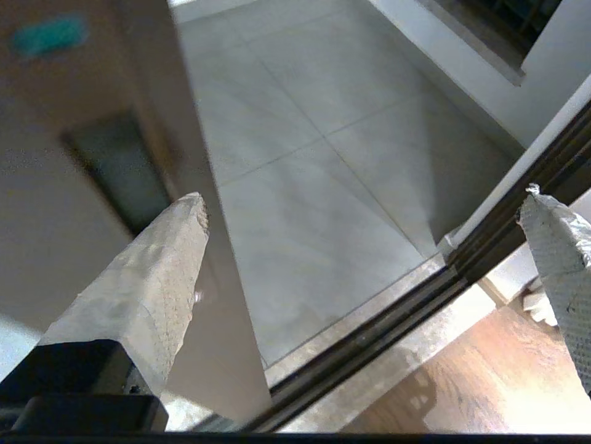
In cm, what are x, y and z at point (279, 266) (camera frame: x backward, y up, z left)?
(-122.5, -13.5, 4.6)

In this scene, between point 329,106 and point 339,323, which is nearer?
point 339,323

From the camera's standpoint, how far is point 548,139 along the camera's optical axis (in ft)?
2.38

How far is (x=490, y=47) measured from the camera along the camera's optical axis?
1325 mm

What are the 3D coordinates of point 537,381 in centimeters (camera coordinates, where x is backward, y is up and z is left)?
(-106.0, -45.3, -68.6)

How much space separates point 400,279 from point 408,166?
0.44m

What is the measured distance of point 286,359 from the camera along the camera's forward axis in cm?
110.9

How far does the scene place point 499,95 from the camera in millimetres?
1390

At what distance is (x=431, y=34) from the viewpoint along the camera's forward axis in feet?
4.87

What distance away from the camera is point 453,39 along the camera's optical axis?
1.42 metres

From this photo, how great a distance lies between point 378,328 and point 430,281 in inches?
8.89

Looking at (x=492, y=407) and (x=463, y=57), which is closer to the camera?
(x=492, y=407)

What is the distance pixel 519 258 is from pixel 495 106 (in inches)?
27.71

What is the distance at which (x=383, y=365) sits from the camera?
3.469 feet

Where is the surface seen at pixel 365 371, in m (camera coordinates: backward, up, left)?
(-1.052, -0.402, -0.190)

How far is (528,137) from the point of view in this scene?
1377 mm

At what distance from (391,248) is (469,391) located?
1.536ft

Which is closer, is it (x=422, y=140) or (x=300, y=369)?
(x=300, y=369)

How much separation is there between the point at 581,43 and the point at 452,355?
987 mm

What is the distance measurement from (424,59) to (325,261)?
936 millimetres

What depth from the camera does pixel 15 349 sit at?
1.08m
